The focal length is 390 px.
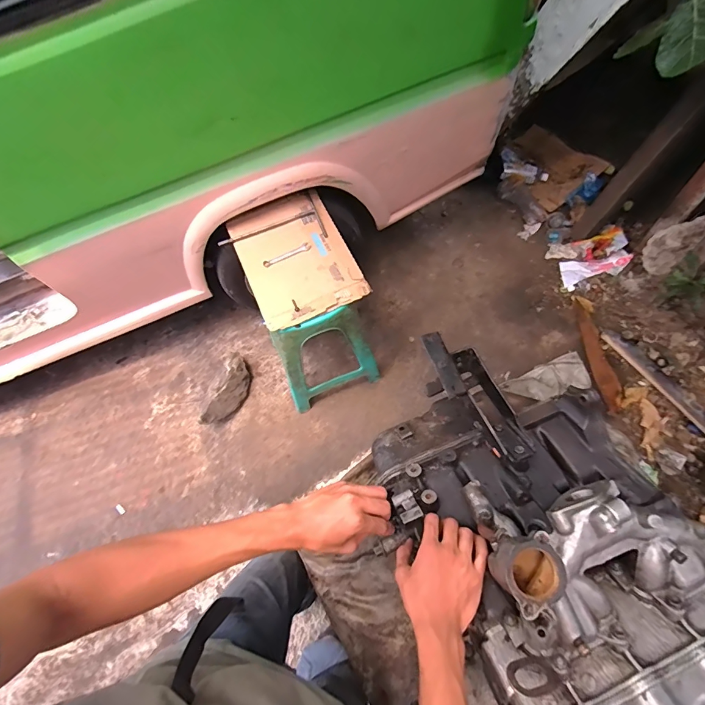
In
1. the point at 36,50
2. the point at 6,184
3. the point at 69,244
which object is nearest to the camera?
the point at 36,50

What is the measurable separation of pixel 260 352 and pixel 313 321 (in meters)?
0.543

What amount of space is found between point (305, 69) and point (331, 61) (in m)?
0.061

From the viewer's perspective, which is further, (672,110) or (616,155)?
(616,155)

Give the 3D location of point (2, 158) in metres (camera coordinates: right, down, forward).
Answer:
(-0.708, -0.392, 0.795)

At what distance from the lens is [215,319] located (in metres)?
1.599

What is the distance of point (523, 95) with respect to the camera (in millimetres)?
1443

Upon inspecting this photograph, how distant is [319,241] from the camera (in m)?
1.097

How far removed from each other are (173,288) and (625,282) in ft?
5.122

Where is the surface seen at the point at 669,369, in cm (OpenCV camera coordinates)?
(101.9, 5.6, 126.0)

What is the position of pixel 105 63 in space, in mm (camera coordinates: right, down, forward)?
(-445, -521, 707)

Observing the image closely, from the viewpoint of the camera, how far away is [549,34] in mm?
1371

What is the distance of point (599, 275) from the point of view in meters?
1.465

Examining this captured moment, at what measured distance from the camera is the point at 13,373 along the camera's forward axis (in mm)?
1292

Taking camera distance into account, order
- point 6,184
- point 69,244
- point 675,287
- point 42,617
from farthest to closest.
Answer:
point 675,287 > point 69,244 > point 6,184 > point 42,617

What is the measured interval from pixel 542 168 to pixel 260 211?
4.128 feet

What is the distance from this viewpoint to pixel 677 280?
1164 mm

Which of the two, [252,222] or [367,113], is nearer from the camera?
[367,113]

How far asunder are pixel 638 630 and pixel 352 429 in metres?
0.945

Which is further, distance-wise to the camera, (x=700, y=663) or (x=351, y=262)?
(x=351, y=262)

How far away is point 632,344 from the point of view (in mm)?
1291

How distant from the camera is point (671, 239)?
1293mm

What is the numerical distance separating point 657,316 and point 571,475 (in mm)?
1056
